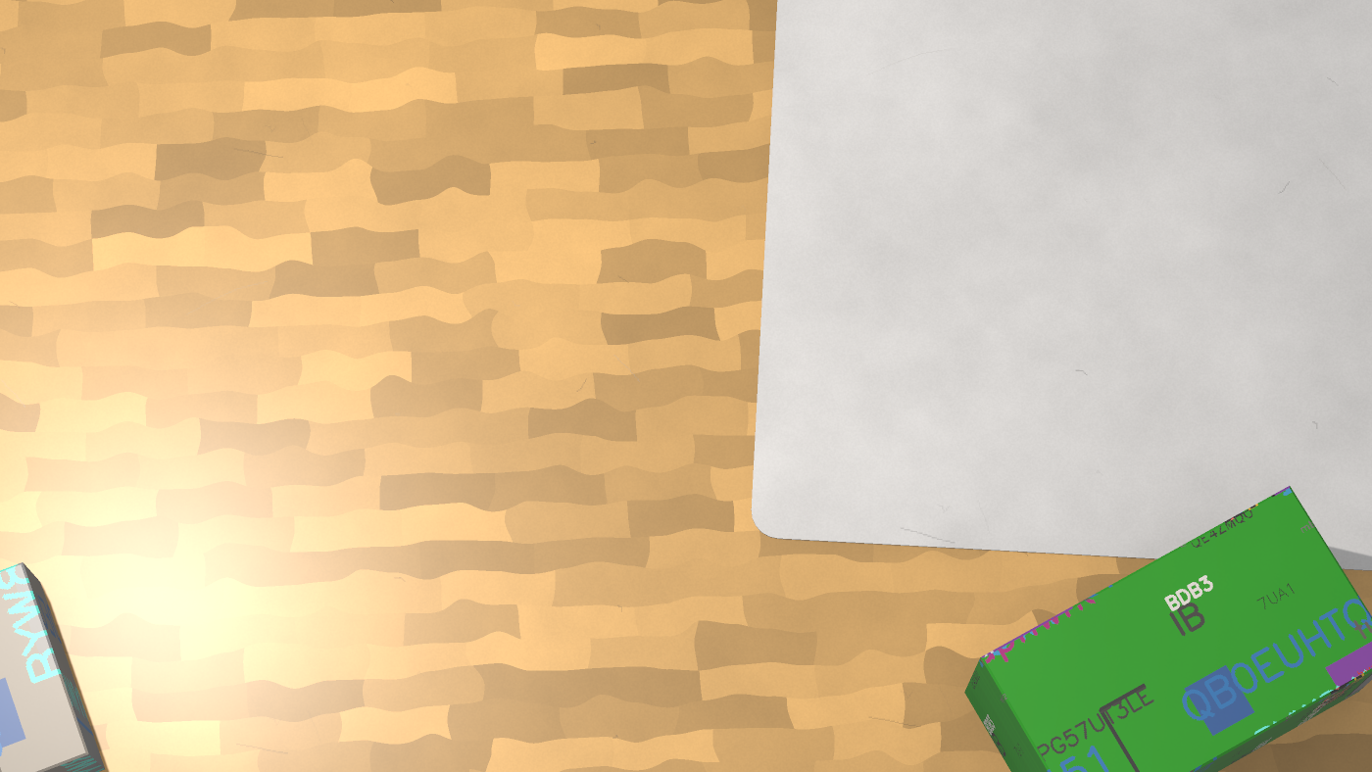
pixel x=1099, y=294 camera distance	120.8 cm
distance pixel x=1107, y=733 to pixel x=1099, y=294	19.1 cm
pixel x=783, y=443 camera distance	119.2 cm
range to pixel x=1259, y=619	110.5 cm
